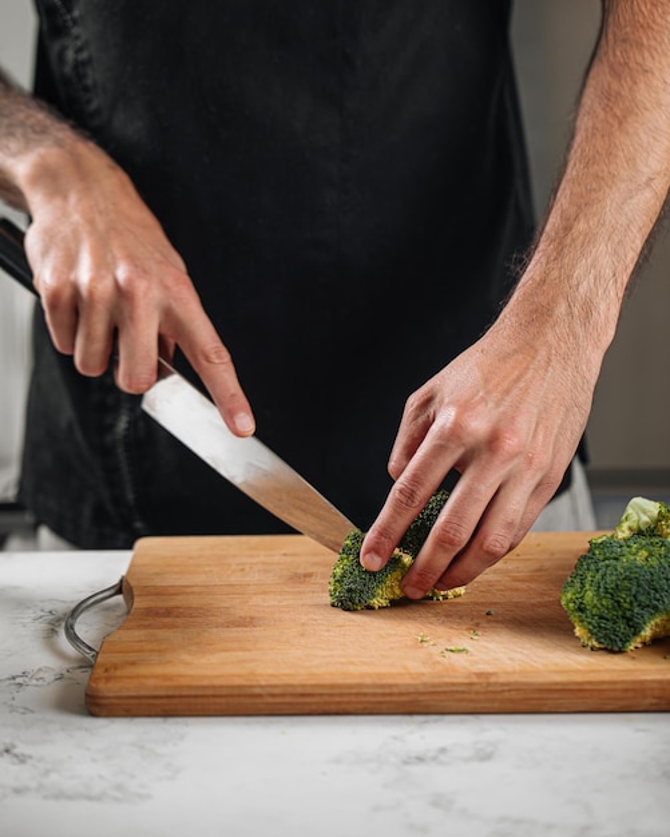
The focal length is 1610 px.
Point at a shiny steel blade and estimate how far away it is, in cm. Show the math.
Position in the image: (244, 460)
Opposite edges: (153, 388), (343, 540)
Size in the image = sqrt((343 - 153)^2 + (540 - 388)^2) = 243 px
Physical size: about 14.8 cm
Distance = focal length * physical size / size in the image = 1610 * 14.8 / 243 = 98.1 cm
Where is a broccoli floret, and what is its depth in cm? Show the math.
Position in the image: (387, 578)
Opposite edges: (330, 603), (445, 500)
Size in the image = sqrt((445 - 330)^2 + (603 - 500)^2) = 154 px
Physical size: about 8.4 cm
Distance = focal length * physical size / size in the image = 1610 * 8.4 / 154 = 87.8 cm
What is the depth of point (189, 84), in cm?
110.1
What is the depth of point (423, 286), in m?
1.146
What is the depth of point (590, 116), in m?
0.984
